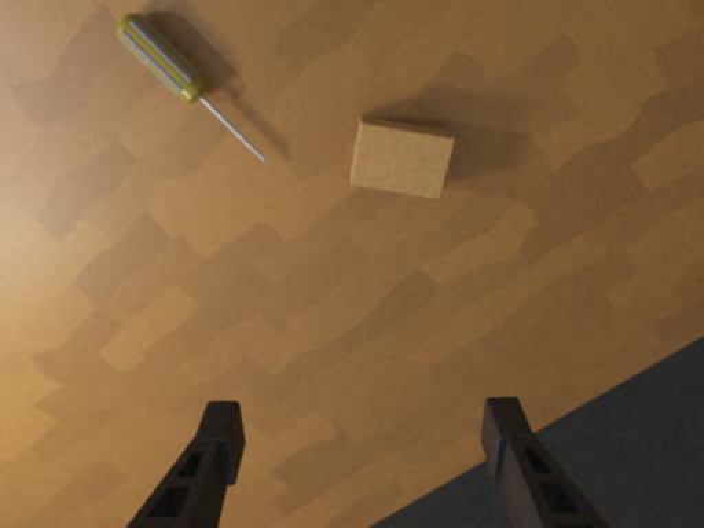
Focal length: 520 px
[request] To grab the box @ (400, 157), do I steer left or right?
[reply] right
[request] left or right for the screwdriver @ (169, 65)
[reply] left
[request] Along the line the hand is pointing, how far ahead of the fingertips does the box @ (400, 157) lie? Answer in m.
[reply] 0.230 meters
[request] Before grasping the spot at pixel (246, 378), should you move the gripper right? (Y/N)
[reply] N
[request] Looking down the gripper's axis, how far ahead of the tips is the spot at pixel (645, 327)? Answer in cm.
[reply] 25.8 centimeters
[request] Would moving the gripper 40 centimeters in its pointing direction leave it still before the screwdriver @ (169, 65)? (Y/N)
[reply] N
